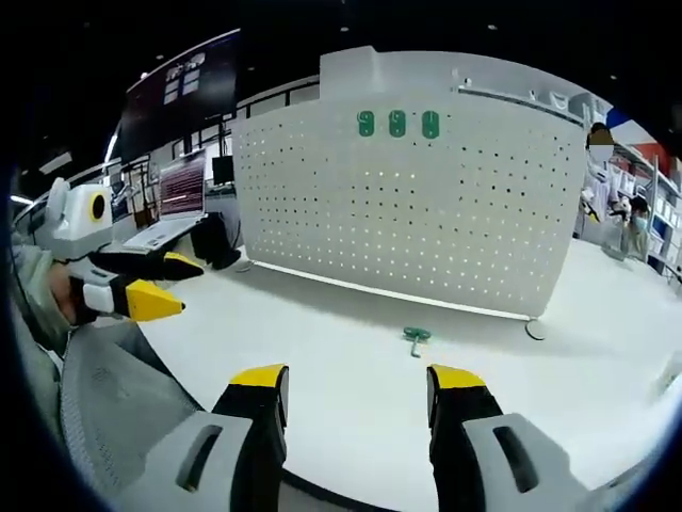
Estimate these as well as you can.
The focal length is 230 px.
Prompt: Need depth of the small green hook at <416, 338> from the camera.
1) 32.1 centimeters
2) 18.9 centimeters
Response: 1

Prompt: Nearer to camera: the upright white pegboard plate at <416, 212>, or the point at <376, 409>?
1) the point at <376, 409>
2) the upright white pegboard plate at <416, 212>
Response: 1

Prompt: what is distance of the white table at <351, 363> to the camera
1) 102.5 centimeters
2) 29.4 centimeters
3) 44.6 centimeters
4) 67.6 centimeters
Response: 2

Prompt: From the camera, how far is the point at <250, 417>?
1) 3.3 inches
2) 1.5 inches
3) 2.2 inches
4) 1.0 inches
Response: 3

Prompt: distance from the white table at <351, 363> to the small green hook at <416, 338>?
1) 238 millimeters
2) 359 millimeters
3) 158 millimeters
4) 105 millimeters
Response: 4

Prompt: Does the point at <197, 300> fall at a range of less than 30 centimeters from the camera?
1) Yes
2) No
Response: 2

